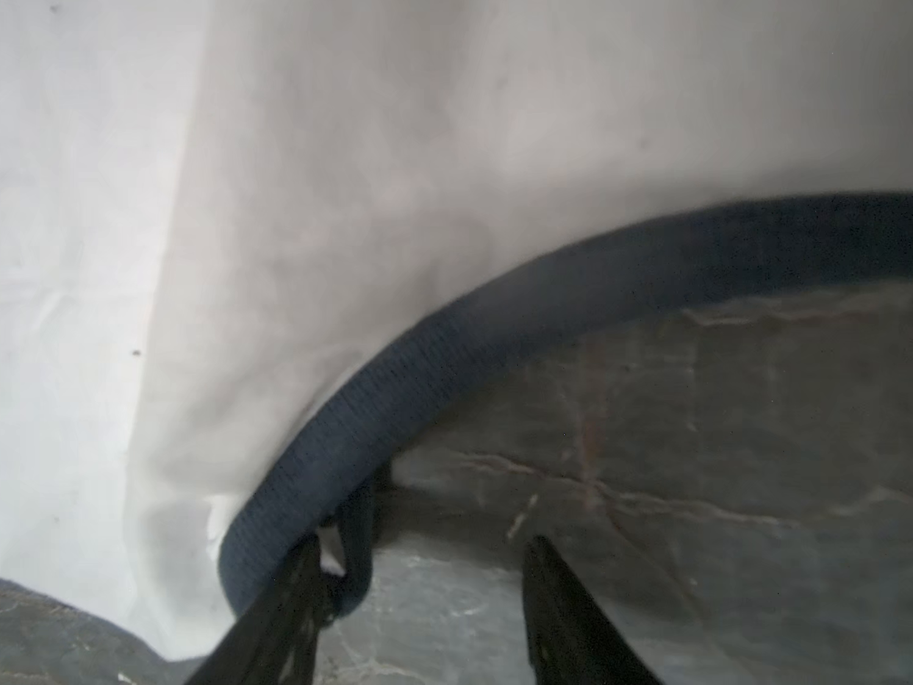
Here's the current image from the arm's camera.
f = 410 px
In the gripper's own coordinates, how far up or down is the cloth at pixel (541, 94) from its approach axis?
up by 0.088 m
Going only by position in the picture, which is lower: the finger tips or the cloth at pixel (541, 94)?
the finger tips
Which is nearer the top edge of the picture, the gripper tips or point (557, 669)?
the gripper tips
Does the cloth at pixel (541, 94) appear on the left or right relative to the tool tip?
right
